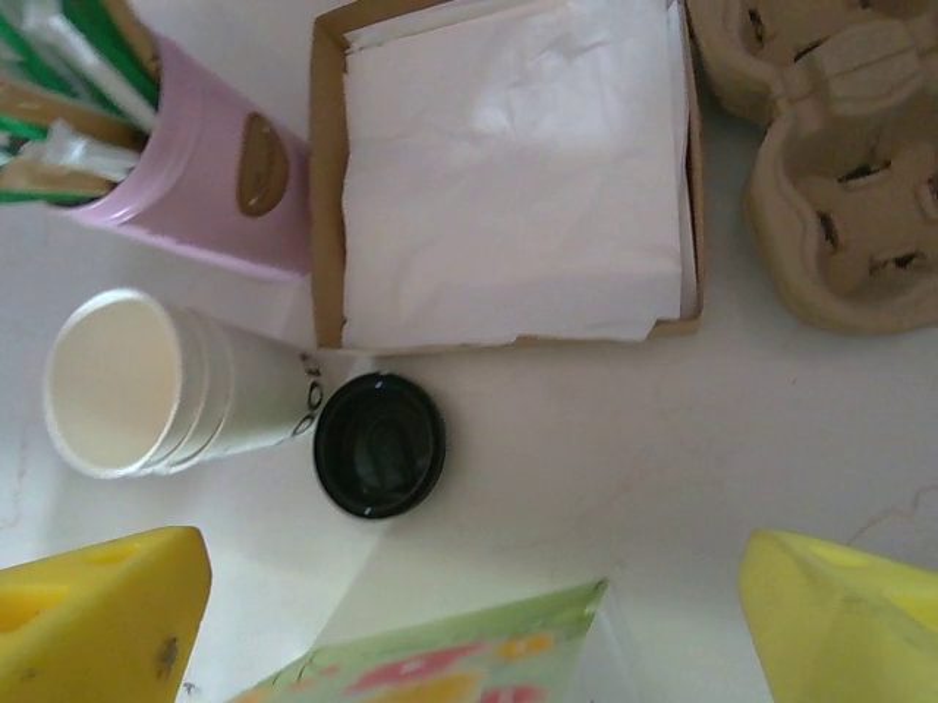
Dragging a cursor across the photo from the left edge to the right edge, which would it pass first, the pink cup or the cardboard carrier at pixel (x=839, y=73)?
the pink cup
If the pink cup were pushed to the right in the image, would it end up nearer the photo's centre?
yes
